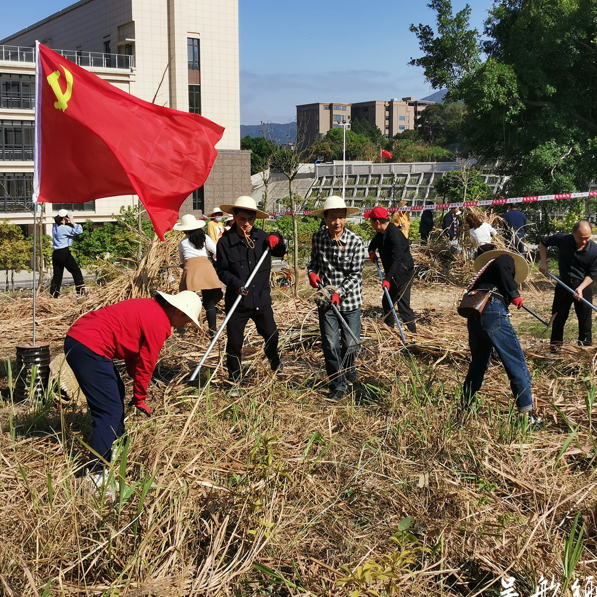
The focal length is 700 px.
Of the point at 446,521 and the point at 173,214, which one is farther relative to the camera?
the point at 173,214

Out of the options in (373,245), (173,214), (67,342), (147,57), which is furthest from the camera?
(147,57)

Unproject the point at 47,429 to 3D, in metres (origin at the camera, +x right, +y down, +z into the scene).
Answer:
(-1.80, 0.93, 5.03)

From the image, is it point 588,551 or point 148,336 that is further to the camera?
point 148,336

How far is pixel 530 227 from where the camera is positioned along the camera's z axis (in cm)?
1941

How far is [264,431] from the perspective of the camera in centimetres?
466

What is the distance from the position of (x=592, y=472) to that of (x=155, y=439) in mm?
2638

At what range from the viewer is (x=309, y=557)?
11.8ft

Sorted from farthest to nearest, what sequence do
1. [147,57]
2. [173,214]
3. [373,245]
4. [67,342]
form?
[147,57]
[373,245]
[173,214]
[67,342]

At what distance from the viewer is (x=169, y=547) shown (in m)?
3.48

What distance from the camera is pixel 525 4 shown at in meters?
19.0

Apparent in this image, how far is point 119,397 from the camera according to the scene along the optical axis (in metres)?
4.38

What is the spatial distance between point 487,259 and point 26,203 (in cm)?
2964

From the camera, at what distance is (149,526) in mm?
3530

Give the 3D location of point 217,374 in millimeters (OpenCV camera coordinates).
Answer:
(-765, 717, 6619)

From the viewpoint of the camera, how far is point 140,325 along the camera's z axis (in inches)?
172

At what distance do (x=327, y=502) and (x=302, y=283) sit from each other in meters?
8.36

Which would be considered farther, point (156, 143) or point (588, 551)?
point (156, 143)

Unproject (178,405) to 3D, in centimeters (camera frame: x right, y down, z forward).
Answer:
(-89, 79, 520)

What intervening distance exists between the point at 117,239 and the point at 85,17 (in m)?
28.5

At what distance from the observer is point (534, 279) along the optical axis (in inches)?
532

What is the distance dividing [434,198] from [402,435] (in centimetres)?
3063

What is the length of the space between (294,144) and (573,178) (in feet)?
24.7
